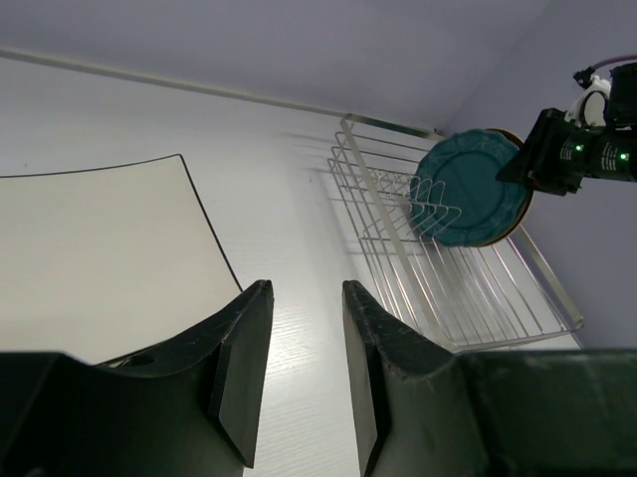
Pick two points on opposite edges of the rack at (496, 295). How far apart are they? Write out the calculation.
Actual size ≈ 52.0 cm
Opposite edges: (352, 115), (505, 345)
Size in the image = sqrt((505 - 352)^2 + (345 - 115)^2) = 276 px
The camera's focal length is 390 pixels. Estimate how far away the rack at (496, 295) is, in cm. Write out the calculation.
Depth = focal length * actual size / size in the image = 390 * 52.0 / 276 = 73.5 cm
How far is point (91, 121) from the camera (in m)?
0.510
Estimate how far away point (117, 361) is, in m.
0.348
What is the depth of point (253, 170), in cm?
60.0
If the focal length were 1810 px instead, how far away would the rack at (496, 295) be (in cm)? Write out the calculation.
Depth = focal length * actual size / size in the image = 1810 * 52.0 / 276 = 341.0 cm
